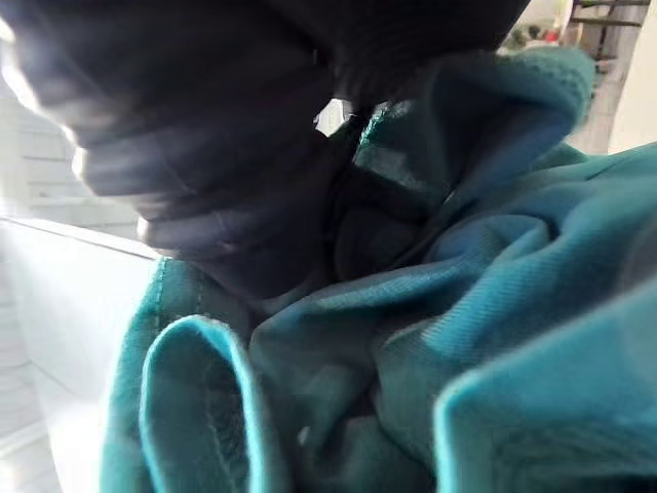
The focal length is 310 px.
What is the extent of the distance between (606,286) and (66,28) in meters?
0.103

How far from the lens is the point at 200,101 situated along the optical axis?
0.061 meters

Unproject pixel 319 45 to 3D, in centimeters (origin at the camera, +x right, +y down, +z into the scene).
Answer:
(0.0, -4.4, 6.4)

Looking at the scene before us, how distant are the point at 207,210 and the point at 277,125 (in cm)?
2.5

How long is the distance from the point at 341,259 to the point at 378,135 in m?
0.032

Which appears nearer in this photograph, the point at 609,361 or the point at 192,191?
the point at 609,361

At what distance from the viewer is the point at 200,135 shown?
6.5 centimetres

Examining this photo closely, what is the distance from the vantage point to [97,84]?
5.7 cm

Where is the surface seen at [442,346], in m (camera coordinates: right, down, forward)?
(0.024, 0.018, 0.060)

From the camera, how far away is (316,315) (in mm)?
68

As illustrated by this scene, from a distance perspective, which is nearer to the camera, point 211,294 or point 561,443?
point 561,443

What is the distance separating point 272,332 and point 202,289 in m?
0.022

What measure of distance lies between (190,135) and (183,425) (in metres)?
0.059

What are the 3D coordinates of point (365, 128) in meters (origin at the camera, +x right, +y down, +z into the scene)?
(0.011, -0.032, 0.077)

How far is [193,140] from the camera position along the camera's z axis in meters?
0.065

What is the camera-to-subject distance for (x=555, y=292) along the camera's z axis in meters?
0.056

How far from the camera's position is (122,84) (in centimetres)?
5.7

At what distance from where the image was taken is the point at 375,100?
0.074 metres

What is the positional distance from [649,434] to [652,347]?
0.040 feet

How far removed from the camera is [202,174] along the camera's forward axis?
0.069 m
